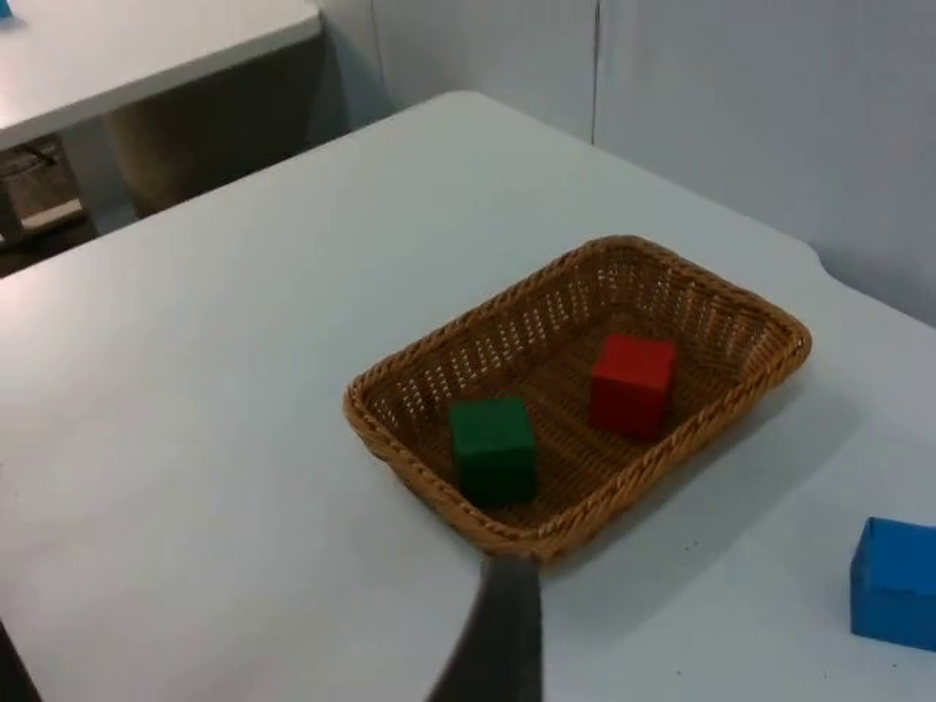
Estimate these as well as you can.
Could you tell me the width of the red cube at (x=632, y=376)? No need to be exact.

5 centimeters

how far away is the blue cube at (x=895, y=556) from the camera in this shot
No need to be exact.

50 centimeters

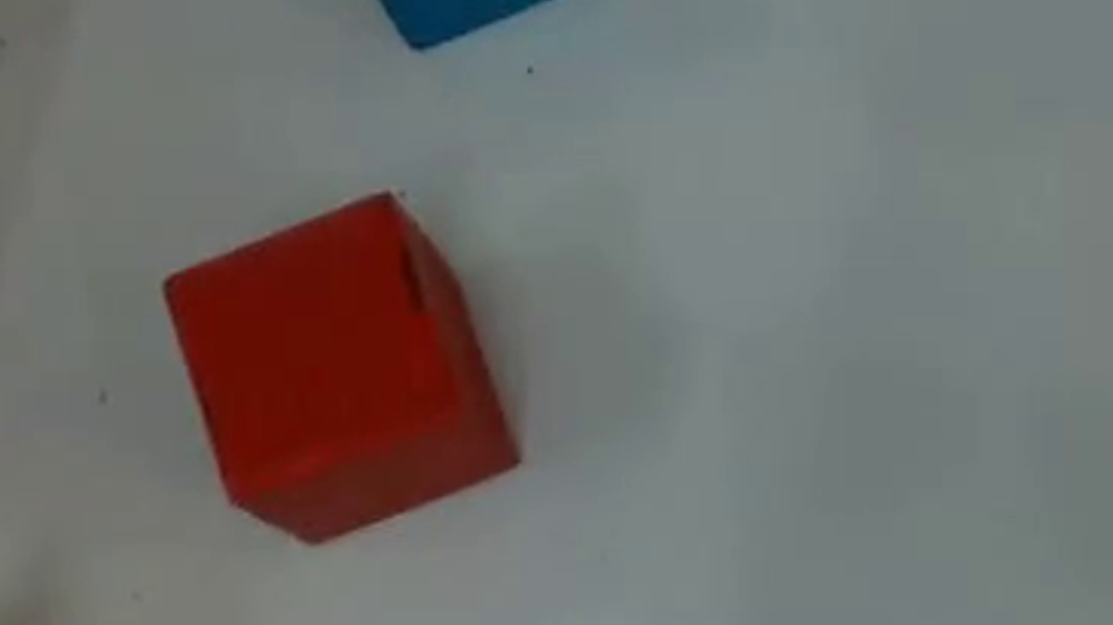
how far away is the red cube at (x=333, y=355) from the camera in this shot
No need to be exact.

36 centimeters

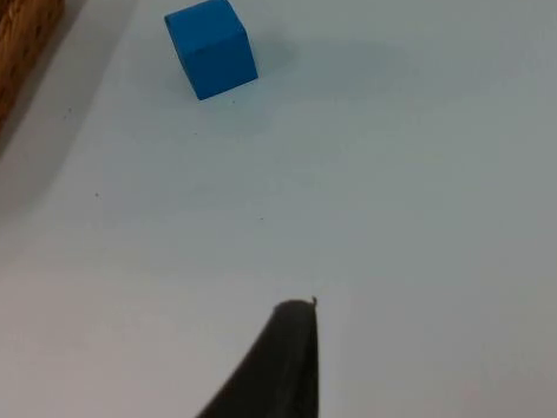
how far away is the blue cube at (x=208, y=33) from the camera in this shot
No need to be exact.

53 centimeters

